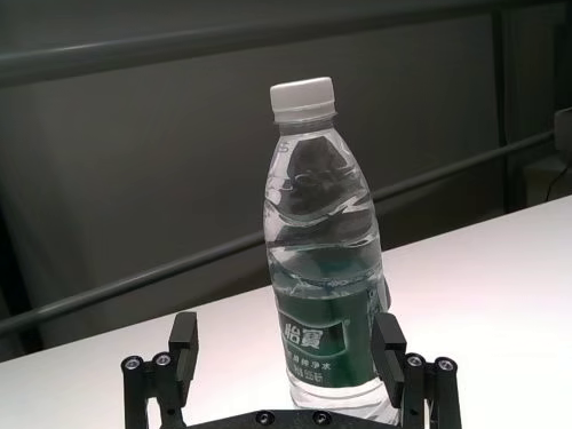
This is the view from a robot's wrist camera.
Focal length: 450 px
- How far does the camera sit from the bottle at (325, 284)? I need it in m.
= 0.225
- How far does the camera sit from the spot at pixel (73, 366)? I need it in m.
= 0.410
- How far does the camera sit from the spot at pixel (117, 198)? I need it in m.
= 0.800
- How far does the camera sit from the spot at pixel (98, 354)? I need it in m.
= 0.424
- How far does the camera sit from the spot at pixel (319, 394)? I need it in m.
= 0.246
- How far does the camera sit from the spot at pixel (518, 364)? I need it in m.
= 0.332
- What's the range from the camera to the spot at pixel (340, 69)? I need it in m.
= 0.969
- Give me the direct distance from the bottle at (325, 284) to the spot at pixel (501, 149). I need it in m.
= 0.968
